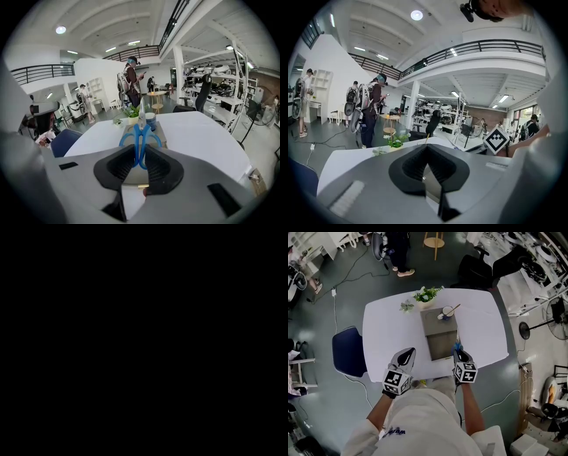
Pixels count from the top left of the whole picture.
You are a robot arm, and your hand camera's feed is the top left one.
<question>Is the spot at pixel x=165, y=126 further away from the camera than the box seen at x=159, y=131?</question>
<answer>yes</answer>
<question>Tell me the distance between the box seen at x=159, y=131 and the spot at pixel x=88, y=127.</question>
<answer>around 114.5 inches</answer>
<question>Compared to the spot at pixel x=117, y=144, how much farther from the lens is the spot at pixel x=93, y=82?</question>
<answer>around 108.9 inches</answer>
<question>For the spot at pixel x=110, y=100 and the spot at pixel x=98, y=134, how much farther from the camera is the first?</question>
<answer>around 123.8 inches</answer>
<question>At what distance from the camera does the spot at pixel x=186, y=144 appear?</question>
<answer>around 11.5 inches</answer>
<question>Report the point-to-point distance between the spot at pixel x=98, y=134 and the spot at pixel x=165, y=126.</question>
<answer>around 21.2 inches</answer>
